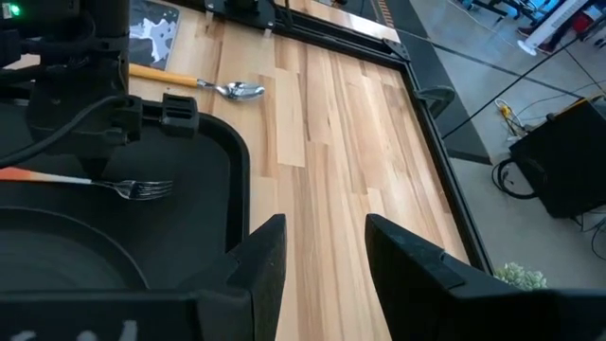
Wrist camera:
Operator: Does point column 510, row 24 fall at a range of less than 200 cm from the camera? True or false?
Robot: false
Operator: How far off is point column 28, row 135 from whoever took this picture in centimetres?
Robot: 32.9
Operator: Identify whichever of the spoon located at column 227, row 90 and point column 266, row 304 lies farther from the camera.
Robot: spoon located at column 227, row 90
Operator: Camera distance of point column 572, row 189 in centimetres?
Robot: 197.3
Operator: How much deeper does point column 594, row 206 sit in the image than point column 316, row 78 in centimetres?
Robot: 129.4
